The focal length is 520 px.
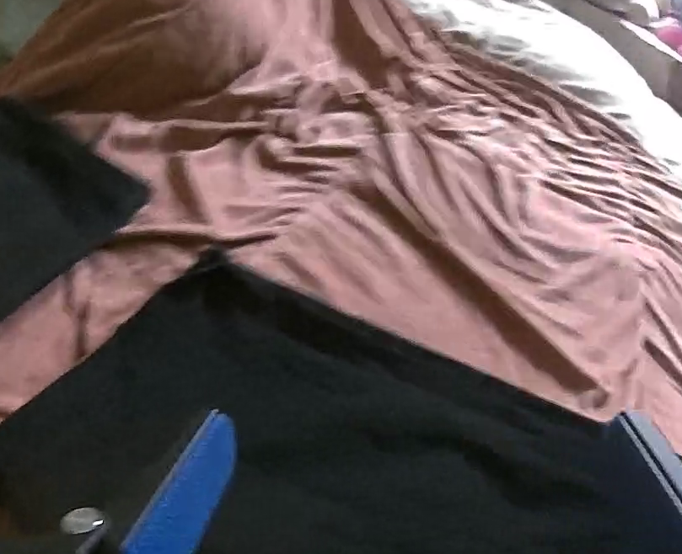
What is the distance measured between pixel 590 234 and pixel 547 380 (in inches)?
10.69

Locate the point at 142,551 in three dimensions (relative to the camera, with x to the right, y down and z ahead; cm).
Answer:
(-3.4, 4.5, 7.2)

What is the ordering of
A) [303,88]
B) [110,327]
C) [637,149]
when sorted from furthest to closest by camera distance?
1. [637,149]
2. [303,88]
3. [110,327]

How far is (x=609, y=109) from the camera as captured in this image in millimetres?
915

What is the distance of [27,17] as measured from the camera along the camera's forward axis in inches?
20.25

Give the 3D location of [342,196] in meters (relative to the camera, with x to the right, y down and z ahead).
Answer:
(0.001, -0.084, 0.538)

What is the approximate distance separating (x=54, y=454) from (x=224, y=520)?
0.103m

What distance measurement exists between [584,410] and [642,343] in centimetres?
16.3

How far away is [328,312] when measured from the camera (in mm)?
400

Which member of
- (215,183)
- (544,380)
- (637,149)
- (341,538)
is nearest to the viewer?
(341,538)

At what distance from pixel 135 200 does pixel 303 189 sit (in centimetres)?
18.5

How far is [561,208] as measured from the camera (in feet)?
2.070

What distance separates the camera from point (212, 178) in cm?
48.9

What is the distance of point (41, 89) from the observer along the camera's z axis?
0.470m

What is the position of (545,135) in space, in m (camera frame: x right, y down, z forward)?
(0.348, -0.246, 0.812)

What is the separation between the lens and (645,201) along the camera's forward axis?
29.04 inches

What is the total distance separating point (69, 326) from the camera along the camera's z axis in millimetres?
334

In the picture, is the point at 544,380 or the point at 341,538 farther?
the point at 544,380

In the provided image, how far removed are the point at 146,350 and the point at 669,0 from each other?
6.968ft

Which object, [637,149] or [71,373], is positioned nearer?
[71,373]

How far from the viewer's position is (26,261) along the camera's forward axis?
12.78 inches

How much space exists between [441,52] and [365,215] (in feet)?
1.758
